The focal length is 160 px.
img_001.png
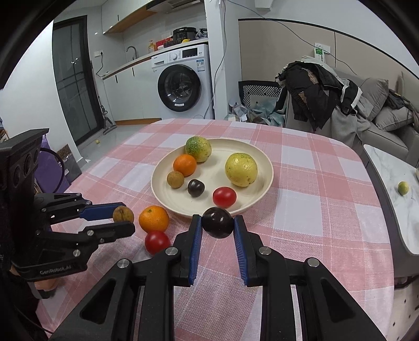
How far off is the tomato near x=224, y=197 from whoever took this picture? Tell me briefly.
It's roughly 18.7 cm from the lens.
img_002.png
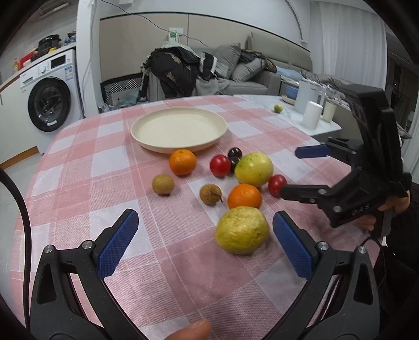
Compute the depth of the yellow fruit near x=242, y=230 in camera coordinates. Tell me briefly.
Around 12.4 cm.
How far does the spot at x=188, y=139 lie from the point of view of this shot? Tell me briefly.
The depth is 30.5 cm.
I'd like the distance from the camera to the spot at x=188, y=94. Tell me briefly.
105.5 cm or so.
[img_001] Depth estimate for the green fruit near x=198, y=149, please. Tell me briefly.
The camera is 26.1 cm from the green fruit near x=198, y=149.
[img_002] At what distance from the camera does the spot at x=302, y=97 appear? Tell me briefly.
It's 75.0 cm away.
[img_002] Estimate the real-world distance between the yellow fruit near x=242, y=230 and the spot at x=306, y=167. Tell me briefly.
Roughly 21.9 cm.
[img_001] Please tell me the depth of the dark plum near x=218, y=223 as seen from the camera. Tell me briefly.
Depth: 9.9 cm.
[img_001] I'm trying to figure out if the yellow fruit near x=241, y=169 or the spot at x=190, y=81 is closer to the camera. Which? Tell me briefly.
The yellow fruit near x=241, y=169, I think.
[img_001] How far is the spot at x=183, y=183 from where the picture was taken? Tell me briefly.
About 25.0 cm from the camera.
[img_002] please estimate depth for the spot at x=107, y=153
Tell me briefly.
Around 25.7 cm.
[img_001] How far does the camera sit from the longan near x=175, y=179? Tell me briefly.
22.8 cm, roughly.
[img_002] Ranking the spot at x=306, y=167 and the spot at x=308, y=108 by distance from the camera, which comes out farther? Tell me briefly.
That's the spot at x=308, y=108.
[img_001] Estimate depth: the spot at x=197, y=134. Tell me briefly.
It's about 38.9 cm away.
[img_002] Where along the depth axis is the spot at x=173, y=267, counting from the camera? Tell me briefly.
Its depth is about 12.7 cm.
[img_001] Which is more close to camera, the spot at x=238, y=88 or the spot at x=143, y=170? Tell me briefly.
Should be the spot at x=143, y=170.
